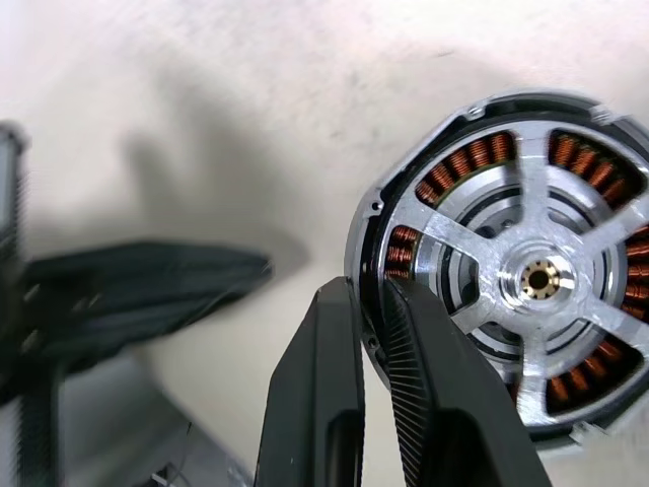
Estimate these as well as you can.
### Range to the round motor housing seen at (406, 254)? Tell me briefly.
That's 99 mm.

### Report the depth value at the spot at pixel (576, 37). Tell me briefly.
It's 142 mm away.

### Guess how far the silver spoked rotor seen at (537, 275) is from the lens. Tell me briefly.
About 89 mm.

### What depth does the camera see the spot at pixel (390, 306) at? Tell me briefly.
Its depth is about 85 mm.

### How much more depth does the spot at pixel (310, 59) have than the spot at pixel (362, 312)? Tell me briefly.
It's 68 mm deeper.

### please estimate depth for the spot at pixel (328, 53)
Tell me briefly.
166 mm.

### Which object lies further away from the lens, the spot at pixel (373, 200) or the spot at pixel (208, 65)? Tell me briefly.
The spot at pixel (208, 65) sits farther back.

